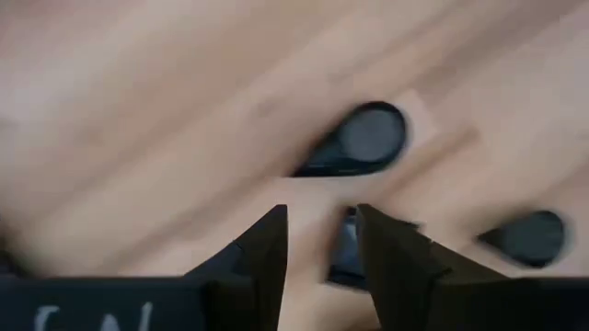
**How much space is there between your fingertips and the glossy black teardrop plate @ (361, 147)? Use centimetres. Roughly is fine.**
12 centimeters.

